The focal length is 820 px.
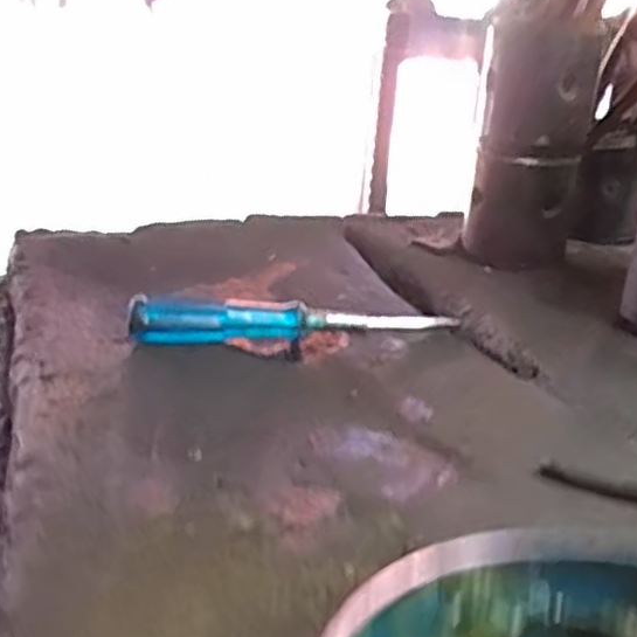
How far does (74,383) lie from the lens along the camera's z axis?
43.1 cm

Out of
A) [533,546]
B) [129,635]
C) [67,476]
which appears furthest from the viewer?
[67,476]

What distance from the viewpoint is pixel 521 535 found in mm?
138

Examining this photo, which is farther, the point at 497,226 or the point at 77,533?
the point at 497,226

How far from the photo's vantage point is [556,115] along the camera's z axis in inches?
23.53

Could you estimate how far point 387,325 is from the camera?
517 mm

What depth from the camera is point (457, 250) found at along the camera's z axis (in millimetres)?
670

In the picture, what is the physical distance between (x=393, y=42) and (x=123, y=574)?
2.754 meters

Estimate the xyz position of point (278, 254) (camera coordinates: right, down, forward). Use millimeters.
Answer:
(-33, -52, 668)

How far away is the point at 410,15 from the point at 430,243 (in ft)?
7.547

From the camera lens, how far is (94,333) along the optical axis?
0.505 metres

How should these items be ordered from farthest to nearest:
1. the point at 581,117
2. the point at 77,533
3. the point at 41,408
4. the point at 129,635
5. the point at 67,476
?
the point at 581,117 > the point at 41,408 > the point at 67,476 > the point at 77,533 > the point at 129,635

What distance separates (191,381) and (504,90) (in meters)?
0.324

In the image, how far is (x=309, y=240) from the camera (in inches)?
26.46

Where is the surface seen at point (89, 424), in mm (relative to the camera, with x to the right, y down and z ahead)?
(-109, 51, 386)

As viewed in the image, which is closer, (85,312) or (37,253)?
(85,312)

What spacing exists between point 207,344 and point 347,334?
86 millimetres

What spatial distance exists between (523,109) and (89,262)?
1.132 feet

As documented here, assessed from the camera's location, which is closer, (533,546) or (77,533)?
(533,546)

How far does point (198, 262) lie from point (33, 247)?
12.9 cm

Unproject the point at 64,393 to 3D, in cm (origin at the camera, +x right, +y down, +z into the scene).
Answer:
(-13.0, 3.8, 41.7)

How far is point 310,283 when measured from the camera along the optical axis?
615 millimetres

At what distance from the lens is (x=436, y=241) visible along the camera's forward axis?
0.695 m
